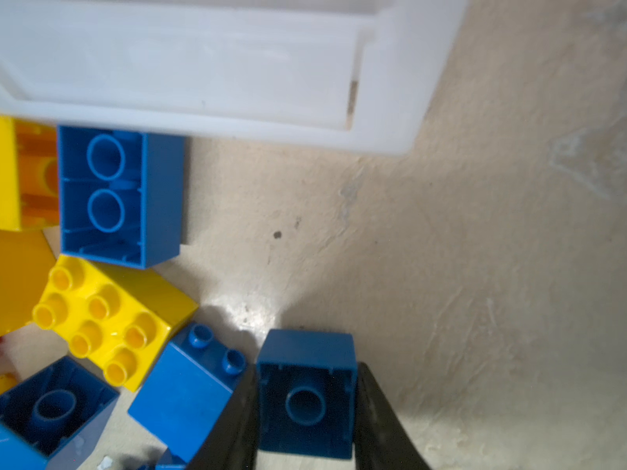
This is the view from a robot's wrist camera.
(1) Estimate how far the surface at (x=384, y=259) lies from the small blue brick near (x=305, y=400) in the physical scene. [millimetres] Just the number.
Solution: 54
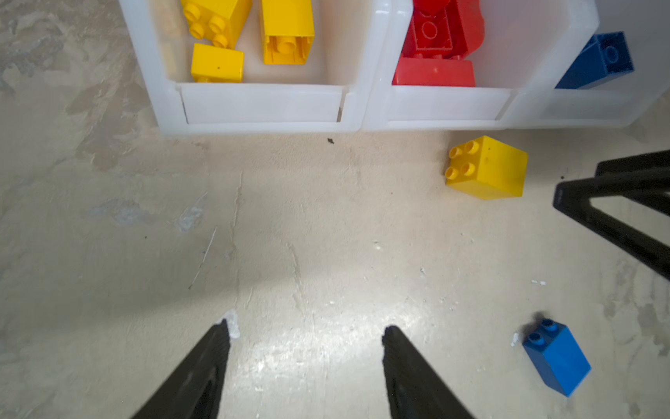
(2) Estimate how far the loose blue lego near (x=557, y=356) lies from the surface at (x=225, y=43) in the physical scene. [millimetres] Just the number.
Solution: 318
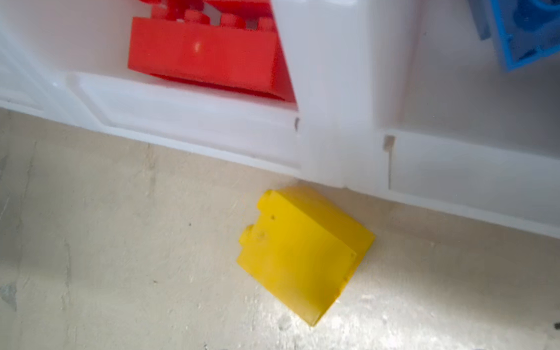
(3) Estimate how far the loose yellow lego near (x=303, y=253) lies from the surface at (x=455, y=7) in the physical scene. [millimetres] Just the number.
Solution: 105
